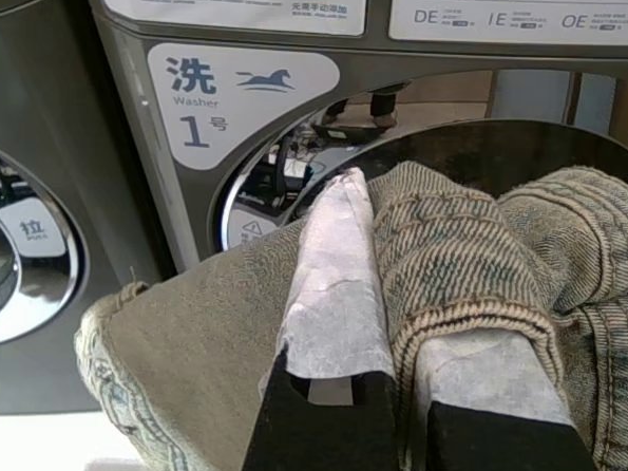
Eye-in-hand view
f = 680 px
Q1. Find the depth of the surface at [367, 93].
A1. 53.9 centimetres.

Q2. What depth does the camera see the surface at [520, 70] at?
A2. 50.9 centimetres.

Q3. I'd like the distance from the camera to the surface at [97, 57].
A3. 60.6 centimetres.

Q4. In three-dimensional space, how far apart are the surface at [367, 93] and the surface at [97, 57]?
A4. 24.7 centimetres.

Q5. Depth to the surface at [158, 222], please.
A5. 82.9 centimetres.

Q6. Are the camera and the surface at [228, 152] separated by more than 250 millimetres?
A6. Yes.

